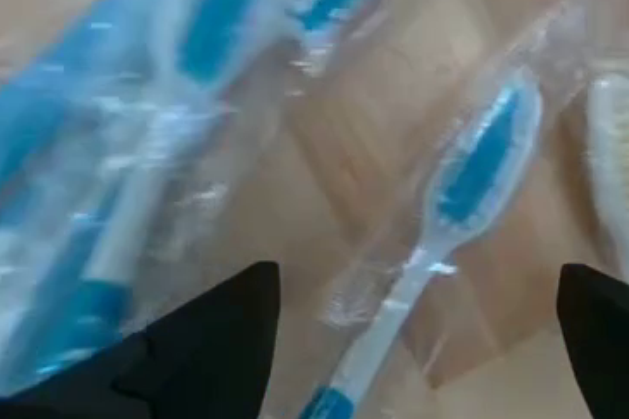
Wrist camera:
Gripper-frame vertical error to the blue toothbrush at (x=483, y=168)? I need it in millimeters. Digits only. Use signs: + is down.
-20
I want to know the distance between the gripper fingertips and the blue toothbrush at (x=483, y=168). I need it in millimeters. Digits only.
26
